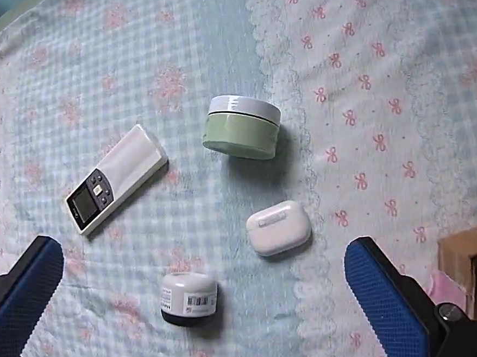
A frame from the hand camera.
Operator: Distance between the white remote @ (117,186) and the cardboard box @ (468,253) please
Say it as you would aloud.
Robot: three hundred fifty-one millimetres
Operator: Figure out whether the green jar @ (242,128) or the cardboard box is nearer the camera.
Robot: the cardboard box
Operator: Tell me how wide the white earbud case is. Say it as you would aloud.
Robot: sixty millimetres
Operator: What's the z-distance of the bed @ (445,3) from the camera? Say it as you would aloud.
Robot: two hundred sixty-two millimetres
